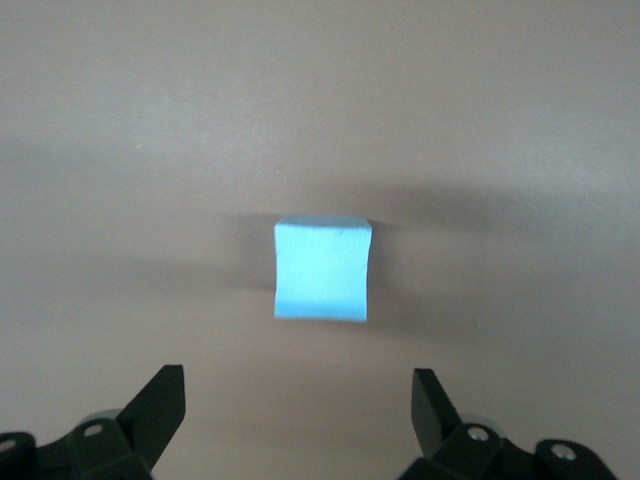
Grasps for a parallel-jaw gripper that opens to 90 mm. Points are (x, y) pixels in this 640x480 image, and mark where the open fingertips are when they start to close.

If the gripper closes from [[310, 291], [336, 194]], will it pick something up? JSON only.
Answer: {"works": false, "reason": "finger_hits_object"}

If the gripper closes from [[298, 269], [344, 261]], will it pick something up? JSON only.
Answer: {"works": false, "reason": "too_narrow"}

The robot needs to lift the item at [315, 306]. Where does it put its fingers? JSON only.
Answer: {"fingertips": [[267, 259], [378, 264]]}

